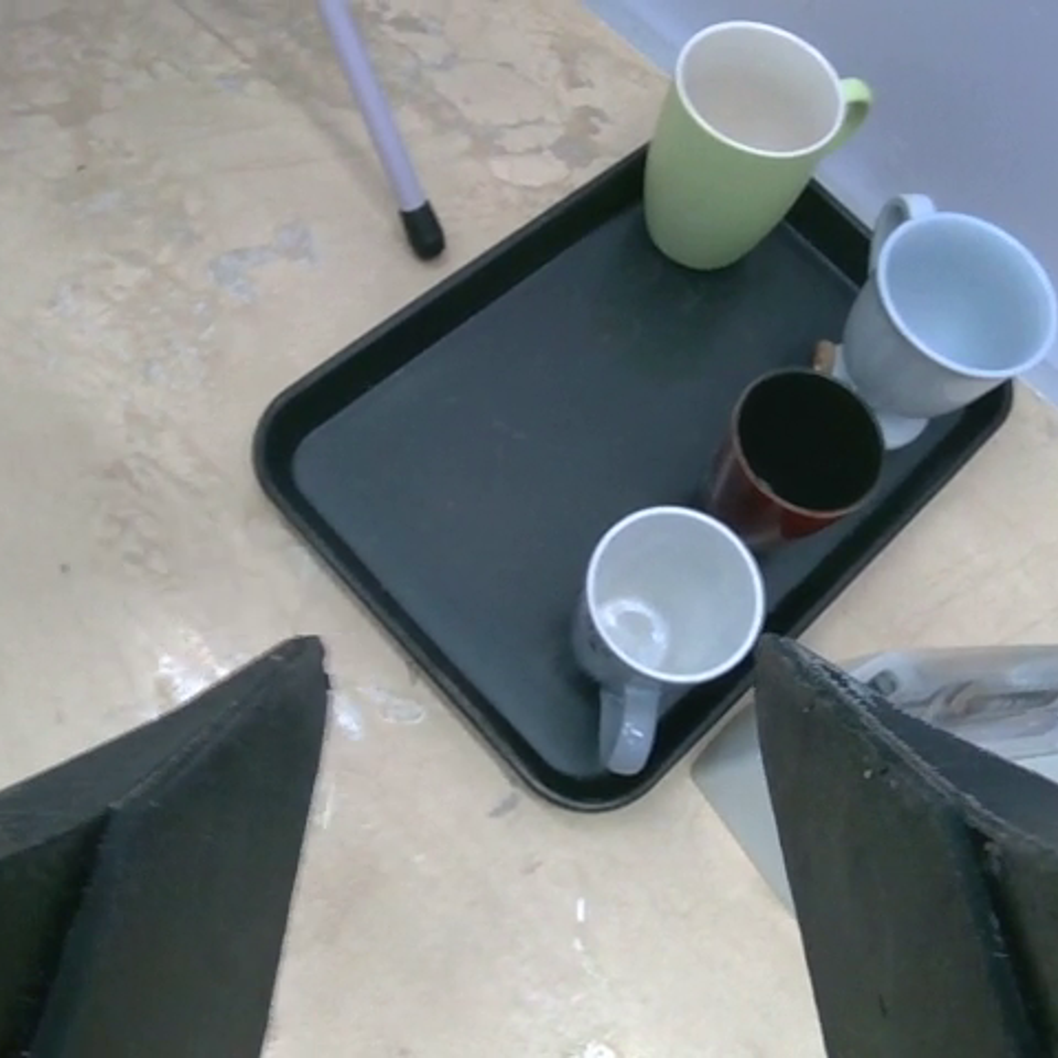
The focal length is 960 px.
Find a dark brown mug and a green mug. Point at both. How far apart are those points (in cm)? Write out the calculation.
Dark brown mug: at (799, 463), depth ≈ 44.0 cm
Green mug: at (759, 111), depth ≈ 47.7 cm
Difference across the image ≈ 18.0 cm
Depth difference = 47.7 - 44.0 = 3.7 cm
Total distance = √(difference across the image² + depth difference²) = √(18.0² + 3.7²) = 18.4 cm
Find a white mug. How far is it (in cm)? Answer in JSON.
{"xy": [668, 616], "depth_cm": 43.3}
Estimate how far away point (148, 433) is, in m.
0.446
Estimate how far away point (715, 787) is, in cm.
41.7
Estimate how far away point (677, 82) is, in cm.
43.4
